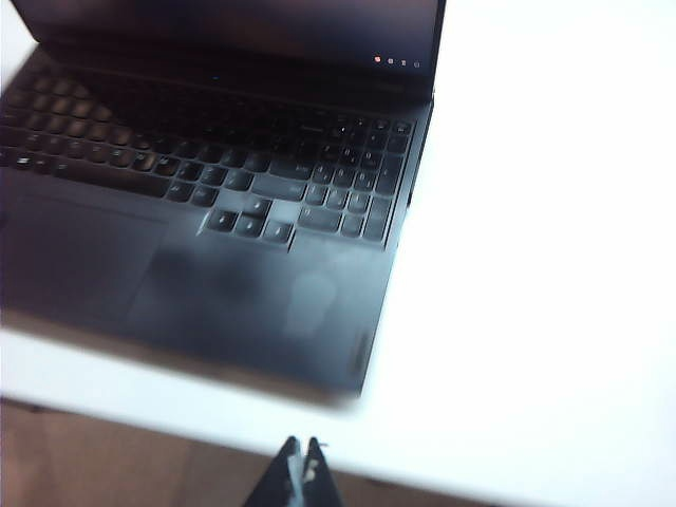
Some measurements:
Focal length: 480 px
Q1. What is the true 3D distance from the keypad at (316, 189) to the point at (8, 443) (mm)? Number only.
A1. 1106

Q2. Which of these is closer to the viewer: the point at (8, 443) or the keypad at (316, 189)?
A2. keypad at (316, 189)

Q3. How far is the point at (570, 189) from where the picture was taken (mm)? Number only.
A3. 356

